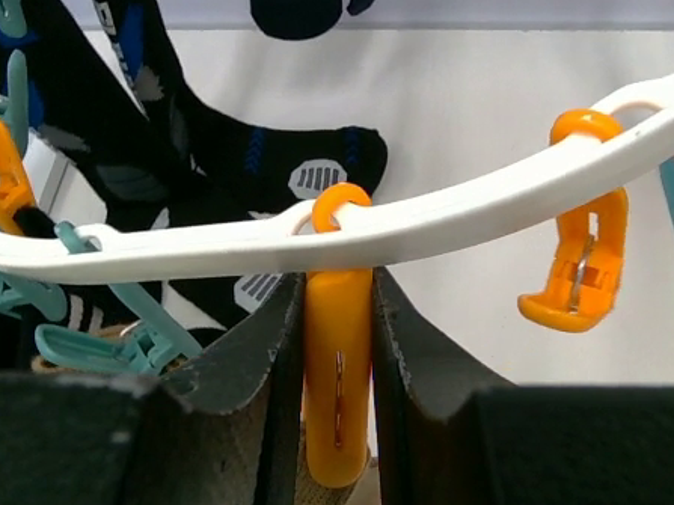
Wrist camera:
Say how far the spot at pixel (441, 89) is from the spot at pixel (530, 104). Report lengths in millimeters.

About 85 millimeters.

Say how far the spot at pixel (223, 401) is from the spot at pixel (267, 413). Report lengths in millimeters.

About 5 millimeters.

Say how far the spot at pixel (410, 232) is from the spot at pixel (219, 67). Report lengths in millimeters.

About 558 millimeters.

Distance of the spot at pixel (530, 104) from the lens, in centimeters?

About 53.4 centimeters.

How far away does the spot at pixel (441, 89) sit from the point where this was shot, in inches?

About 22.1 inches.

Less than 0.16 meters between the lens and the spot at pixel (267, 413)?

Yes.

